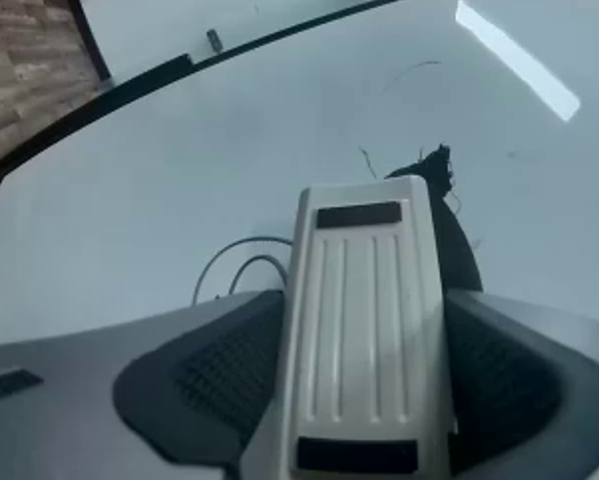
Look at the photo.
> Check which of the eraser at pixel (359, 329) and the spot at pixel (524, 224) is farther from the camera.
the spot at pixel (524, 224)
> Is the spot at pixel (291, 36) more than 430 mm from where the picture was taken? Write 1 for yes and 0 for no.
0
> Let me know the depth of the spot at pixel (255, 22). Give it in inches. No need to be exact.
75 in
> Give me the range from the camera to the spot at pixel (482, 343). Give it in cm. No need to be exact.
7 cm
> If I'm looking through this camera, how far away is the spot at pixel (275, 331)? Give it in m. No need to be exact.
0.10 m
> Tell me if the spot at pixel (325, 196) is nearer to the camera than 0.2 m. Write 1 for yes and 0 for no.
1
